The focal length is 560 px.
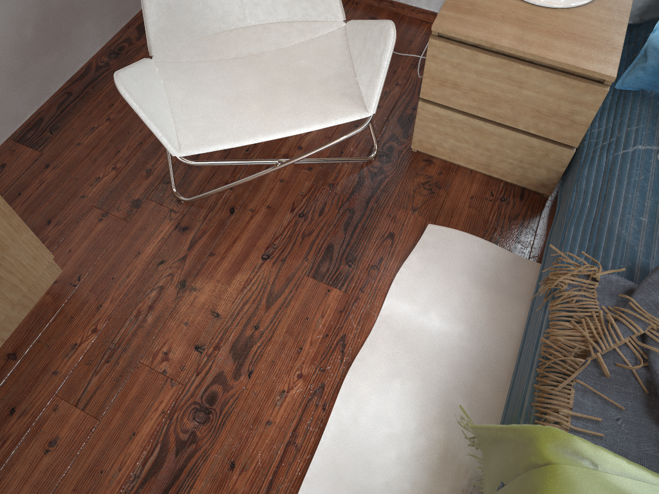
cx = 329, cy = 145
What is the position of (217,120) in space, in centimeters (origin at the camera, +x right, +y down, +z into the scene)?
(-29, -6, 144)

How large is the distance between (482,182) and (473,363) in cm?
54

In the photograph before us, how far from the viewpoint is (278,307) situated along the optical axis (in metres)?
1.46

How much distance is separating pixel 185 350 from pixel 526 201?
3.38 feet

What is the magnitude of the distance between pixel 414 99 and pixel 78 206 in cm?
111

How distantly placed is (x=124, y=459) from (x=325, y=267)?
0.64 metres

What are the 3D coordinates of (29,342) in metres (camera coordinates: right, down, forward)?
(-0.75, 0.50, 1.41)

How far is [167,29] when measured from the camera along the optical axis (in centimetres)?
161

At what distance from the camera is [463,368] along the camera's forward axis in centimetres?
135

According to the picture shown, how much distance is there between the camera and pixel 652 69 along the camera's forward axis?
1.45 meters

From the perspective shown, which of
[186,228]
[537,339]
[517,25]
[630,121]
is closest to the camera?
[537,339]

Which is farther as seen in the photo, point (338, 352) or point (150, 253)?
point (150, 253)

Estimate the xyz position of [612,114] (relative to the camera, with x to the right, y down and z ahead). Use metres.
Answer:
(0.77, -0.08, 1.53)

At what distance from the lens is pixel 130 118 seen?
1.87 meters

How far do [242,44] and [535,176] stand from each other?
93 cm

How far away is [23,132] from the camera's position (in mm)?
1835

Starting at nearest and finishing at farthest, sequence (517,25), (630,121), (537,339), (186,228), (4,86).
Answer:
(537,339), (517,25), (630,121), (186,228), (4,86)

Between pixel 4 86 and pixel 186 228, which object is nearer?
pixel 186 228

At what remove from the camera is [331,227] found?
1.60 meters

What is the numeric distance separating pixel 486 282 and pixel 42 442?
1.13 meters

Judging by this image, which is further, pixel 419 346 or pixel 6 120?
pixel 6 120

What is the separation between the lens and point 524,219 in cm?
161

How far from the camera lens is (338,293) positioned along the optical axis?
4.86 ft
